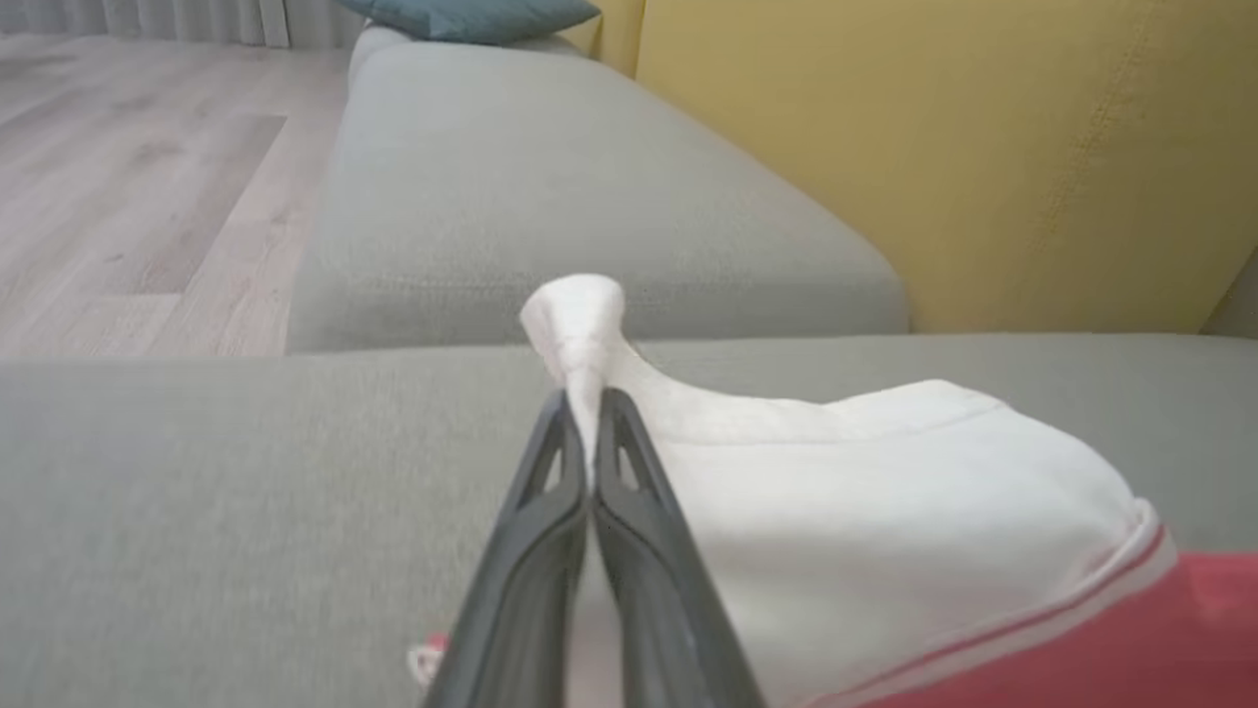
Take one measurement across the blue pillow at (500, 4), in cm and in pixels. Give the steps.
Real size ≈ 61.4 cm
Opposite edges: (341, 4), (592, 4)
Apparent size = 592 − 341 = 251 px
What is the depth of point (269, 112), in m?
2.069
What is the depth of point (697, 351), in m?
0.373
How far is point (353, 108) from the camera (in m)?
0.907
